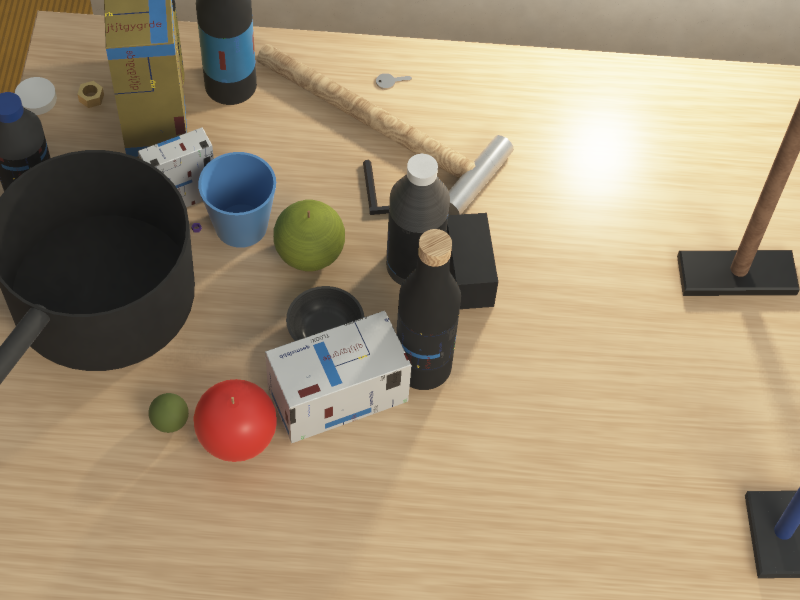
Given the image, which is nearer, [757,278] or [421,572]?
[421,572]

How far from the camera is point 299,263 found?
1.629 m

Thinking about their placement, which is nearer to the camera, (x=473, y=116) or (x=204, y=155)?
(x=204, y=155)

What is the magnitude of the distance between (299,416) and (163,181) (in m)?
0.286

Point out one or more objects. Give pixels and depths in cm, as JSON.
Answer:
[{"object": "cup", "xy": [238, 193], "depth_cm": 169.2}, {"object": "box", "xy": [473, 260], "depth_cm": 162.2}]

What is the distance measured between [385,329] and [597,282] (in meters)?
0.267

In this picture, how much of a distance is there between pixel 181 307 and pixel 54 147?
0.922ft

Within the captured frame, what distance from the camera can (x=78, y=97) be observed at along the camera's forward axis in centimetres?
176.8

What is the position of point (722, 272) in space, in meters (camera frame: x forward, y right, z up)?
(1.669, 0.346, 0.030)

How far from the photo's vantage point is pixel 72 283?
164.5 cm

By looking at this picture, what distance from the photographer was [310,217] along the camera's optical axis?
5.314 ft

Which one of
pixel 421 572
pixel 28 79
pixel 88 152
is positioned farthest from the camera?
pixel 28 79

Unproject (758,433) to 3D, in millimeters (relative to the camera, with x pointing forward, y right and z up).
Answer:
(1588, 366, -136)

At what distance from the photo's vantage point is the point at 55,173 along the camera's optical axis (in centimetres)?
161.0

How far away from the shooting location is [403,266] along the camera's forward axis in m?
1.630

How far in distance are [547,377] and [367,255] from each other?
23.8 cm

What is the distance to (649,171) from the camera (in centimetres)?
175.4

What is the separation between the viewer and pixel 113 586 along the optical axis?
147.8cm
